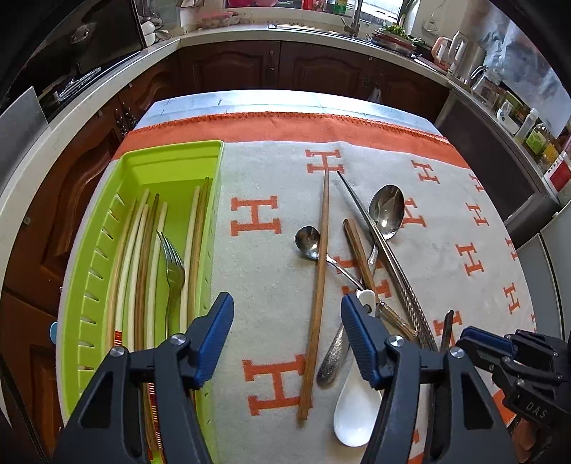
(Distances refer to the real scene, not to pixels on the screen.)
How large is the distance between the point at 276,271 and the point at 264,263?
0.011 meters

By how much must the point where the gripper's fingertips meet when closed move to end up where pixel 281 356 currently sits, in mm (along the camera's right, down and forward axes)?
(-1, 49, 15)

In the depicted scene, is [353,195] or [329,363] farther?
[353,195]

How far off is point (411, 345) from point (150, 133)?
38.6 centimetres

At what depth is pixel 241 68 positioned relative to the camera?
580 millimetres

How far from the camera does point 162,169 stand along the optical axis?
0.657 feet

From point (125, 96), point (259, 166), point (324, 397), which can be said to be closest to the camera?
point (324, 397)

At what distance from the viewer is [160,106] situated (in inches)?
12.74

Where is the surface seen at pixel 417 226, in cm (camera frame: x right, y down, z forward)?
(15.5, -1.8, 22.0)

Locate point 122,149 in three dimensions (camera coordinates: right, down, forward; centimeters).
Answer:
(-24.7, -14.2, 24.5)

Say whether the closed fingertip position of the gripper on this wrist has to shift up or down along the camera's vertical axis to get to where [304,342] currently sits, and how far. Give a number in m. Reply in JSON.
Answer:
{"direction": "down", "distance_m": 0.041}

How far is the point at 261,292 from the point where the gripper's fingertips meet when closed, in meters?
0.042

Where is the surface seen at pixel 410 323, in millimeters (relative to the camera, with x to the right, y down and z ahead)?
(114, 73, 164)

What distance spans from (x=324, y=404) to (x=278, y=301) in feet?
0.298

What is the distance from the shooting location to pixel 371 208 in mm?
209

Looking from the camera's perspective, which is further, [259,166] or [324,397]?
[259,166]

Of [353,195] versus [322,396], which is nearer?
[322,396]

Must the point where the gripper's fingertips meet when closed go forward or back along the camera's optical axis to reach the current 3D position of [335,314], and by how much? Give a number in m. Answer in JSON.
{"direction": "forward", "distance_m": 0.035}

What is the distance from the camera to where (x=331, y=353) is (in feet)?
0.488

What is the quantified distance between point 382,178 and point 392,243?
3.79 inches

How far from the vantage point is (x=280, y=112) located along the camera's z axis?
0.304m

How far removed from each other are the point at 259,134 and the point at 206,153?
0.106 m

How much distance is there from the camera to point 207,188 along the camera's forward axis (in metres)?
0.211

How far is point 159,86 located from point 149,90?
0.228 feet

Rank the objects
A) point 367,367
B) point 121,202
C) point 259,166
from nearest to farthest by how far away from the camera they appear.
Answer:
point 367,367, point 121,202, point 259,166

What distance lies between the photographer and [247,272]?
17.6cm

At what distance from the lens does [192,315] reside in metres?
0.147
